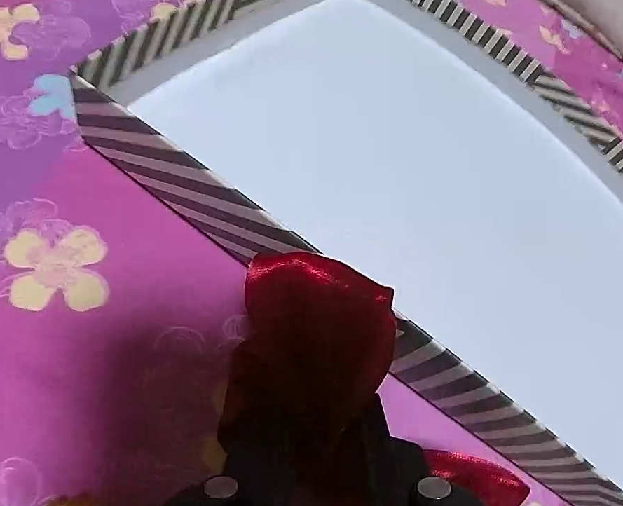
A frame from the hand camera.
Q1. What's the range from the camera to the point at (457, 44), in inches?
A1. Approx. 10.4 in

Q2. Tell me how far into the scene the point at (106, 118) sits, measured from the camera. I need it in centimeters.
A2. Approx. 13.5 cm

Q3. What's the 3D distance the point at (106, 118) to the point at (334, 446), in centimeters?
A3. Approx. 12.9 cm

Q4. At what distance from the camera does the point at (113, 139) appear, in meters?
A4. Approx. 0.142 m

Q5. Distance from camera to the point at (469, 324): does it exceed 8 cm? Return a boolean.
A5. True

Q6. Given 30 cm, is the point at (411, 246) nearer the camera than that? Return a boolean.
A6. True

